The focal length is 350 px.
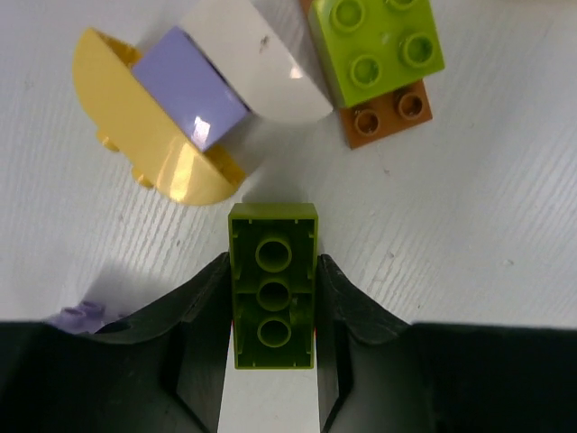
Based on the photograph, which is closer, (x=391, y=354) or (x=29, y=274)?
(x=391, y=354)

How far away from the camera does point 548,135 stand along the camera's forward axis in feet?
0.432

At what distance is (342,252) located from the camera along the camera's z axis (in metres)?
0.145

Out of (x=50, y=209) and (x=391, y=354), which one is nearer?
(x=391, y=354)

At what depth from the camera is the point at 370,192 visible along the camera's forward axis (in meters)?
0.138

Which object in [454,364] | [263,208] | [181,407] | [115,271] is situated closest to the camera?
[454,364]

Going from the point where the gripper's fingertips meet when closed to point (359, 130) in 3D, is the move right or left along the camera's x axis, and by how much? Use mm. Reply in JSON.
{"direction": "right", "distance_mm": 31}

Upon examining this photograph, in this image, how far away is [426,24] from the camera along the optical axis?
0.096 metres

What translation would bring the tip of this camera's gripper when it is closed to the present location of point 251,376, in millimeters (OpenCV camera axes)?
(-10, 54, 13)

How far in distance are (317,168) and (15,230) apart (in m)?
0.125

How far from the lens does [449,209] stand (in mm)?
140

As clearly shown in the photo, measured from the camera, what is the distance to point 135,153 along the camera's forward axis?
0.103 m

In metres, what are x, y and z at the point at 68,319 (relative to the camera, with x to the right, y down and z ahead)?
(-0.082, 0.037, 0.133)

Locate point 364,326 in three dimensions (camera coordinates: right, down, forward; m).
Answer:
(0.017, 0.022, 0.076)

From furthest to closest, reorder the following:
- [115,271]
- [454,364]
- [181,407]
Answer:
[115,271] → [181,407] → [454,364]

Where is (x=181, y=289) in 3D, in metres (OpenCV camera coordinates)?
(-0.030, 0.020, 0.103)

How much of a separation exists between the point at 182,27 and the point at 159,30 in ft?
0.118

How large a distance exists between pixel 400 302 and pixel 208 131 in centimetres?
10.7

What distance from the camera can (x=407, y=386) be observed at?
0.133ft

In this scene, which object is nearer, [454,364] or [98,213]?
[454,364]

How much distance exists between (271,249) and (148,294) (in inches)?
2.39

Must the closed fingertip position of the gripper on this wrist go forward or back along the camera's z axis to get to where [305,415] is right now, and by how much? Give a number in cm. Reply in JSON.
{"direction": "forward", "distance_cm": 1.9}

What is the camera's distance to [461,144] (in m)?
0.133

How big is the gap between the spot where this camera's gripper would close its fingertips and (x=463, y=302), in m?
0.085

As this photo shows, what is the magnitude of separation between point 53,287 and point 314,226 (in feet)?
0.379

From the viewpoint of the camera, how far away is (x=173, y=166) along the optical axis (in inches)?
4.11

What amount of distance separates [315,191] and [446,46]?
6.9 cm
